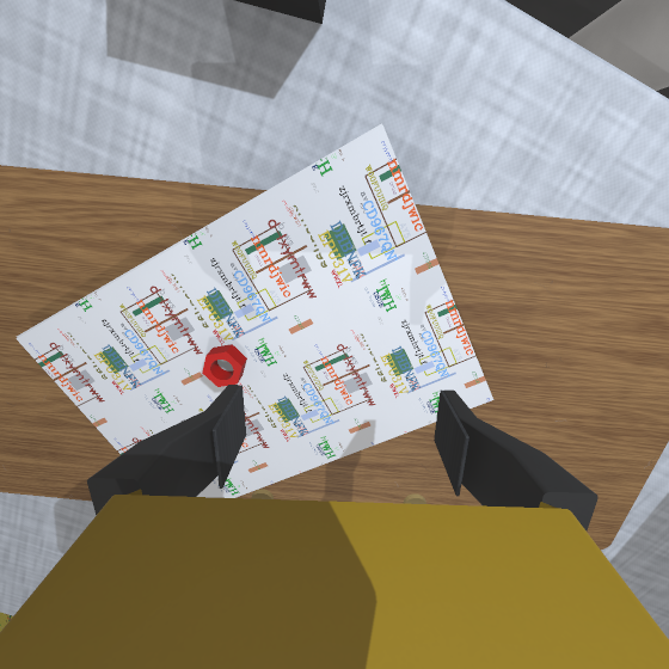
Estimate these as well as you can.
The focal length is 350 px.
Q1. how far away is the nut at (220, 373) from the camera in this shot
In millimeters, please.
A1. 189

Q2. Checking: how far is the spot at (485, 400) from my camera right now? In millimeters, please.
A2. 194

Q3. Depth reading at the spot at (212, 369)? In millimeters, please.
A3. 184

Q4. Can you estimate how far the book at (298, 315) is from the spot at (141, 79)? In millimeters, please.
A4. 127

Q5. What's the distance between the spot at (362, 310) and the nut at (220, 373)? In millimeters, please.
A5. 85

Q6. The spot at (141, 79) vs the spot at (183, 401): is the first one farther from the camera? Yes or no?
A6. no

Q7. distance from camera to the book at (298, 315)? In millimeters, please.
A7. 180

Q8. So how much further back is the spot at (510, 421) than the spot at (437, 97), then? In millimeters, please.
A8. 61

